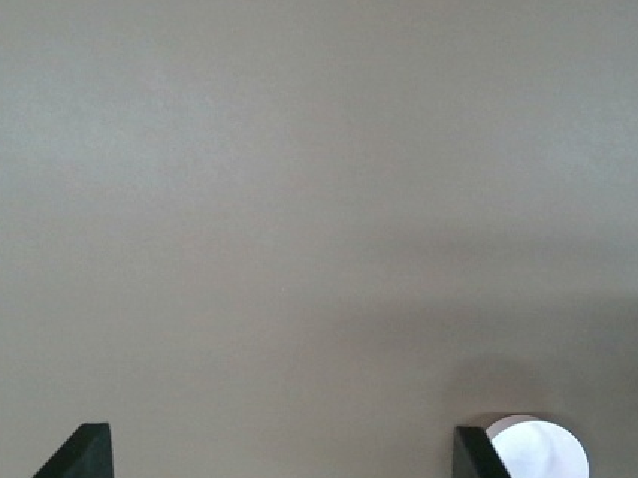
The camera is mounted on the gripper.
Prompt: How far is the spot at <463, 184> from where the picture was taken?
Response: Looks like 60.8cm.

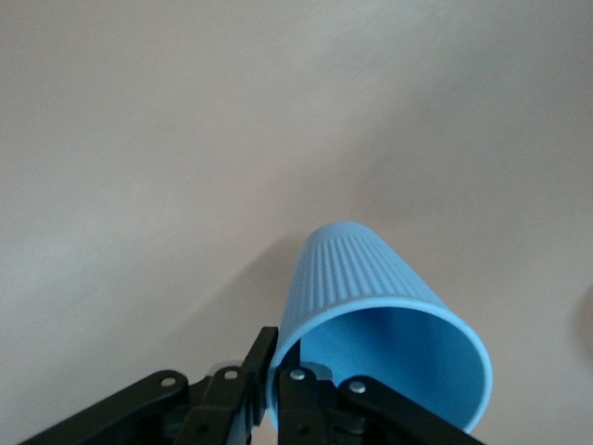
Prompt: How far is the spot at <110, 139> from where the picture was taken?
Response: Looks like 27.7cm.

